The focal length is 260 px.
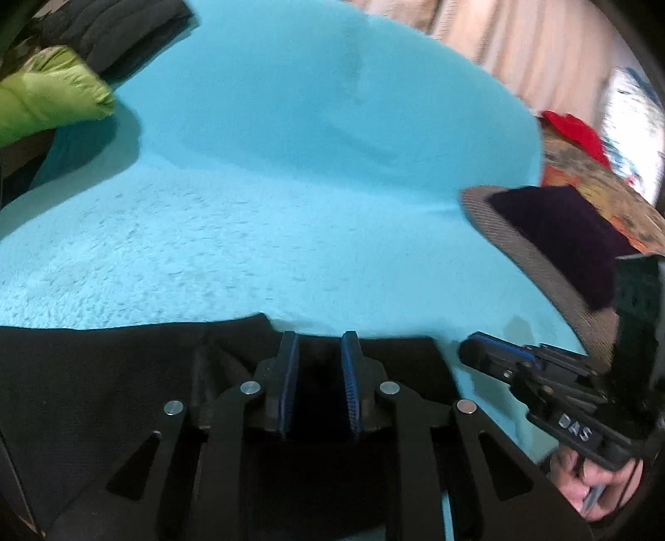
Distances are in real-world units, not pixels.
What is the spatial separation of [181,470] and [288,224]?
31.0cm

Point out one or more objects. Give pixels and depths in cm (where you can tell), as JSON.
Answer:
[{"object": "black pants", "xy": [124, 375]}, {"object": "turquoise fleece blanket", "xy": [270, 187], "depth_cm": 42.7}, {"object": "dark purple garment", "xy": [560, 233]}]

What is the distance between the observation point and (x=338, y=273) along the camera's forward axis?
10.72 inches

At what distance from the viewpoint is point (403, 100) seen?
0.473 metres

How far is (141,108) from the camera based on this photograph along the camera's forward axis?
0.351 metres

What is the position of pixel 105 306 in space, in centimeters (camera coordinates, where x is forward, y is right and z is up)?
(15.0, -17.4, -2.8)

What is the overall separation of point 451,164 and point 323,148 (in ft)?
1.159

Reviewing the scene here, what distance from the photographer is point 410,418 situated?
60 millimetres

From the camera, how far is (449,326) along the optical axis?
257 millimetres

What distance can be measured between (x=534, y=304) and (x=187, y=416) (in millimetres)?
544

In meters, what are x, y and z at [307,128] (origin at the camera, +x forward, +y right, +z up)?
(0.468, -0.028, 0.296)

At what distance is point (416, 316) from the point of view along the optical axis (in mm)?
253

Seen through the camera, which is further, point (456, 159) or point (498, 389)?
point (456, 159)

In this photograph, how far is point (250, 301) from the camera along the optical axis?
0.675 ft

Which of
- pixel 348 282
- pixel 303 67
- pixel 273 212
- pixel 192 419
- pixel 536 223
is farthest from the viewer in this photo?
pixel 536 223

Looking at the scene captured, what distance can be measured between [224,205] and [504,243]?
0.614 meters

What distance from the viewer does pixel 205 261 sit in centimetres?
23.0

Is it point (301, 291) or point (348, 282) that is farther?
point (348, 282)
